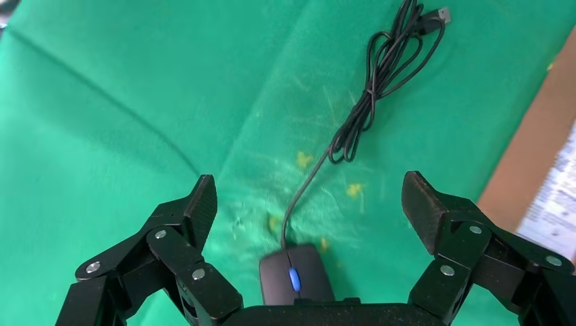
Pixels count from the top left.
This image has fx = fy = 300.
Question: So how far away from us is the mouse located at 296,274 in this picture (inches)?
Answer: roughly 9 in

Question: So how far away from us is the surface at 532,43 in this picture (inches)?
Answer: roughly 11 in

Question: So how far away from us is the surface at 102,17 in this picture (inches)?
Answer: roughly 8 in

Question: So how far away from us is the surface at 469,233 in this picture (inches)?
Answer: roughly 4 in

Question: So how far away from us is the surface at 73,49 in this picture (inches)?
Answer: roughly 7 in

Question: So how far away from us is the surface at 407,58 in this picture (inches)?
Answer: roughly 10 in

